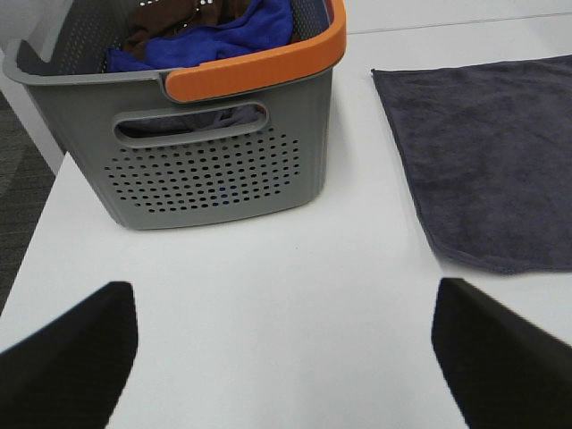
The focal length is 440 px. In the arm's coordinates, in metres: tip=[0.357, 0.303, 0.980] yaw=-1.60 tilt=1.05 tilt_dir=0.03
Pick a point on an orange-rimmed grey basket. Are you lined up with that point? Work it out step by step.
Orange-rimmed grey basket: pixel (259, 167)
Going straight down, the gripper lands: below the image
Offset right in the image ≈ -0.034 m
Offset up in the image ≈ 0.220 m
Image right, in the arm's axes = (cos(yaw), sin(yaw)) = (cos(-1.60), sin(-1.60)) = (-0.029, -1.000)
Image up, in the arm's axes = (-sin(yaw), cos(yaw)) = (1.000, -0.029)
Move = offset right * image right + offset up * image up = -0.034 * (-0.029, -1.000) + 0.220 * (1.000, -0.029) = (0.221, 0.028) m
Target = tip + move = (0.357, 0.303) + (0.221, 0.028) = (0.578, 0.331) m
Length of the move = sqrt(0.221^2 + 0.028^2) = 0.223 m
Lined up (within 0.02 m)? 0.223 >= 0.02, so no
